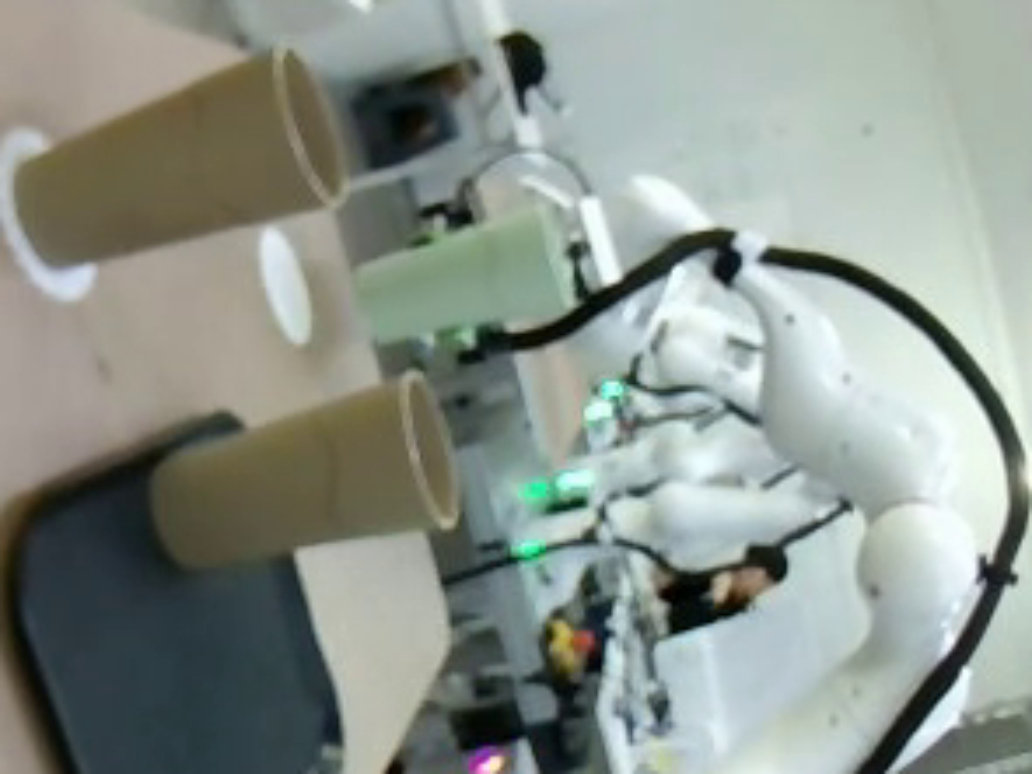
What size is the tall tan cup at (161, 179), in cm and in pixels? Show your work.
Actual span ≈ 17.5 cm
Edge pixels: (23, 230), (335, 116)
Apparent span = √((335 − 23)² + (230 − 116)²) = 332 px
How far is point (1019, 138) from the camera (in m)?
4.11
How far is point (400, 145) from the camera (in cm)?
495.1
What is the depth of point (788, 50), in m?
4.99
